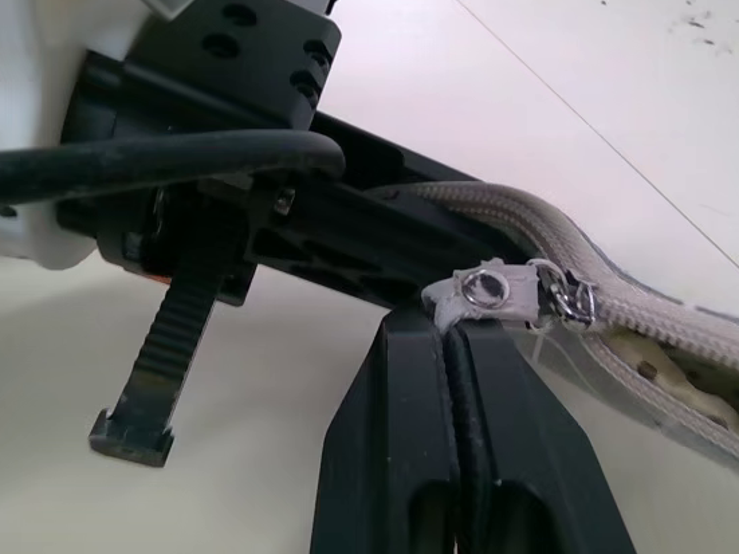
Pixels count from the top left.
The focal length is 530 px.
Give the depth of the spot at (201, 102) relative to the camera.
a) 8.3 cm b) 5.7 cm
a
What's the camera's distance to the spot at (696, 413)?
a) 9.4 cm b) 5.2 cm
a
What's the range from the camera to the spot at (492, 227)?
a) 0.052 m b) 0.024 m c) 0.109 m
c
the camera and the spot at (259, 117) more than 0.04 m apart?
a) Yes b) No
a
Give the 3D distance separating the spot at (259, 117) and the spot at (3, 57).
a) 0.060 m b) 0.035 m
b
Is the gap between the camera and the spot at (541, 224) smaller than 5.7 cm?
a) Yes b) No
b
